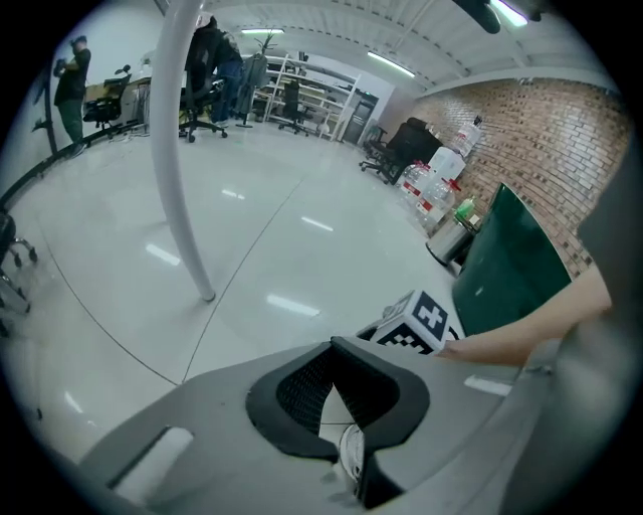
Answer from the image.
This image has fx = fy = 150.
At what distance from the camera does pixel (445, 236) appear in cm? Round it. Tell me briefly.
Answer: About 86cm from the camera.
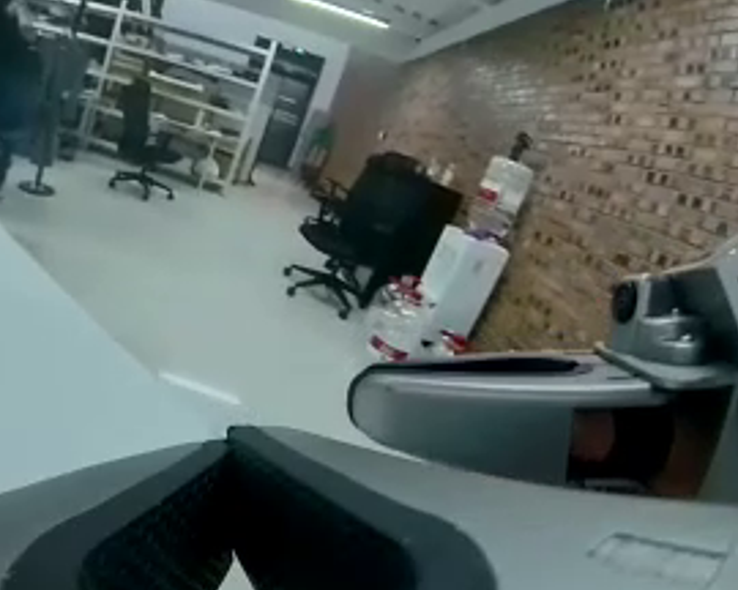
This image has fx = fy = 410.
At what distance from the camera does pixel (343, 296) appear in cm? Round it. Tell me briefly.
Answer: About 286cm from the camera.
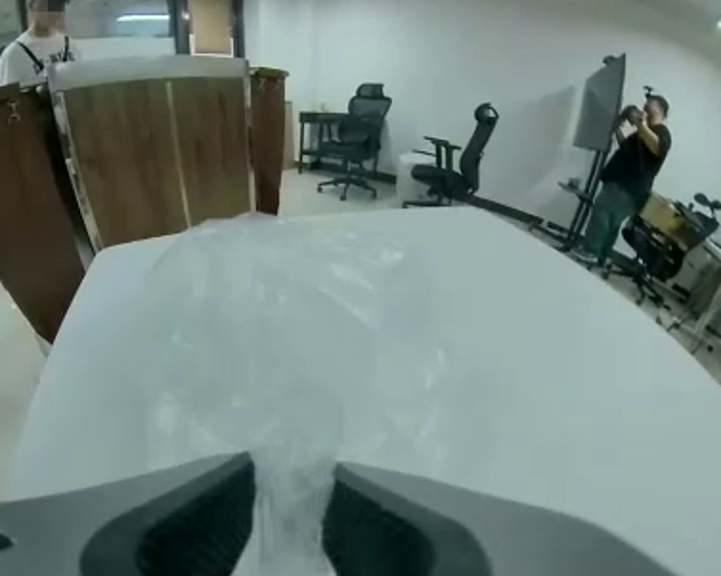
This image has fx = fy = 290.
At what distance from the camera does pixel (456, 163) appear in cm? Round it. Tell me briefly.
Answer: About 307cm from the camera.
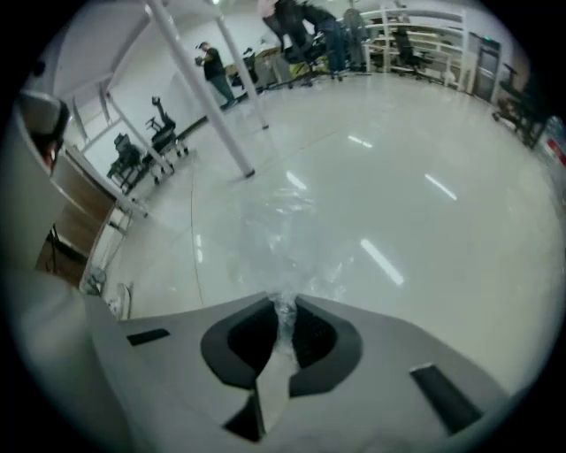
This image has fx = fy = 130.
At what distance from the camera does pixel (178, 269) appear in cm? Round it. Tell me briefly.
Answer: About 26cm from the camera.
